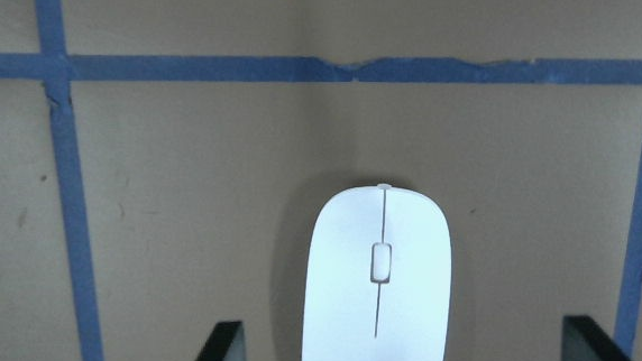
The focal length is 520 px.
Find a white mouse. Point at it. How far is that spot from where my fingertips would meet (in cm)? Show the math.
Where the fingertips would meet: at (399, 330), depth ≈ 16.0 cm
White mouse: at (379, 249), depth ≈ 19.6 cm
Forward = object depth - fingertip depth = 19.6 - 16.0 = 3.6 cm
Right of the fingertips ≈ -0.5 cm
Down from the fingertips ≈ -1.7 cm
Straight-line distance = sqrt(forward^2 + right^2 + down^2) = sqrt(3.6^2 + (-0.5)^2 + (-1.7)^2) = 4.0 cm
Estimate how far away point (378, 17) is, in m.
0.187
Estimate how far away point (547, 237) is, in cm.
20.8
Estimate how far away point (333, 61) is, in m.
0.190
